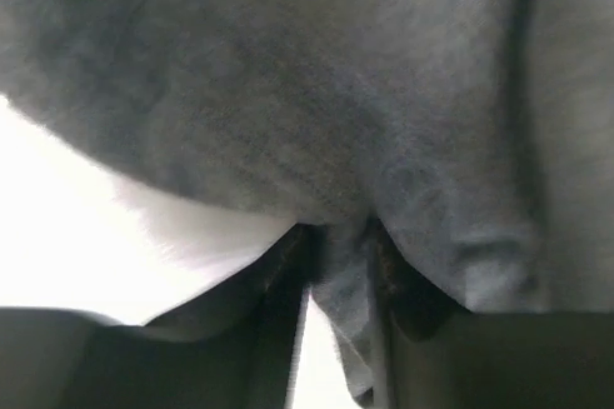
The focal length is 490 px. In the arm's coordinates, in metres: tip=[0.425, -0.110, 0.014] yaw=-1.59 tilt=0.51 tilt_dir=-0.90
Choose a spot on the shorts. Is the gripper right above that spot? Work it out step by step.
Shorts: at (332, 91)
Going straight down, the gripper lands at: (336, 224)
Error right in the picture ≈ 0.000 m
Error up in the picture ≈ 0.042 m
Picture right, in the arm's axes = (cos(yaw), sin(yaw)) = (cos(-1.59), sin(-1.59)) = (-0.019, -1.000)
Picture up, in the arm's axes = (-sin(yaw), cos(yaw)) = (1.000, -0.019)
Move = error right · picture right + error up · picture up = 0.000 · (-0.019, -1.000) + 0.042 · (1.000, -0.019) = (0.042, -0.001) m
Target = tip + move = (0.425, -0.110) + (0.042, -0.001) = (0.467, -0.111) m
Length of the move = √(0.042² + (-0.001)²) = 0.042 m
Lined up (within 0.02 m)? 0.042 ≥ 0.02, so no
